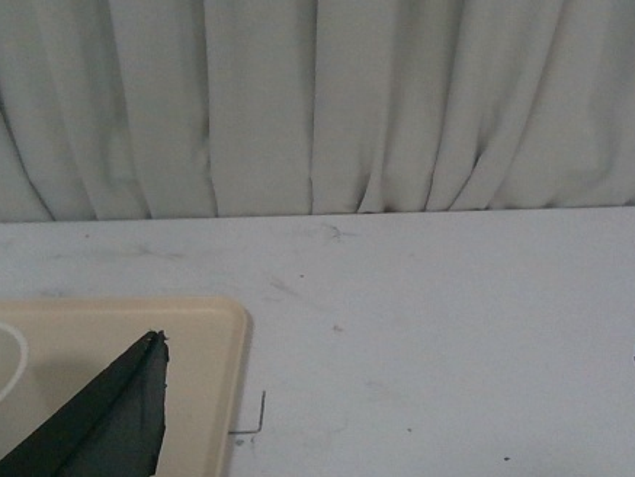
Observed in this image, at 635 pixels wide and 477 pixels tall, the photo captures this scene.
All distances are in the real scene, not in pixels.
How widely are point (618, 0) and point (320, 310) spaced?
375 millimetres

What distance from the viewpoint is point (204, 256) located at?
573 mm

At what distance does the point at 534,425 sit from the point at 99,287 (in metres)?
0.384

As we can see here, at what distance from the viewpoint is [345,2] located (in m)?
0.459

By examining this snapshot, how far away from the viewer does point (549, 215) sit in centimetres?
62.1

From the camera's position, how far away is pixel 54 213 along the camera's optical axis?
24.42 inches

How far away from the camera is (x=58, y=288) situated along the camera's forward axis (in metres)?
0.537

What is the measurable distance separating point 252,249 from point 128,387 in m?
0.497

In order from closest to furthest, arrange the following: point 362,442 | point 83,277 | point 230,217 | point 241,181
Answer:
point 362,442 → point 83,277 → point 241,181 → point 230,217

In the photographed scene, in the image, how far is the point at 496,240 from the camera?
58.5cm

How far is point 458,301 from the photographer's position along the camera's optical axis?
51.2cm

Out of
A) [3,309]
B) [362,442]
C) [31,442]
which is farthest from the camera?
[3,309]

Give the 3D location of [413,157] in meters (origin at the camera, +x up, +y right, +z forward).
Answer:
(0.081, 0.096, 0.576)

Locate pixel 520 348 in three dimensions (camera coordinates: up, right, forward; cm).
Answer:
(-8.8, 16.3, 46.5)

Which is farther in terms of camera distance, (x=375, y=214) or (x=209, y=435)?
(x=375, y=214)

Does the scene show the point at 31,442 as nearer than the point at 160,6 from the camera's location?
Yes

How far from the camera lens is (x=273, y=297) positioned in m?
0.520

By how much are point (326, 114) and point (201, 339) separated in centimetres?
22.7

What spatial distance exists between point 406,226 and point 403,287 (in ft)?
0.332

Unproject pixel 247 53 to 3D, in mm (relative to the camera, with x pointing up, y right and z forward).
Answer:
(160, -60, 493)

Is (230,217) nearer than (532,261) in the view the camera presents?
No

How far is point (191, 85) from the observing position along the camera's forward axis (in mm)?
513

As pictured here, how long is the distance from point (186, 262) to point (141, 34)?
0.214 metres
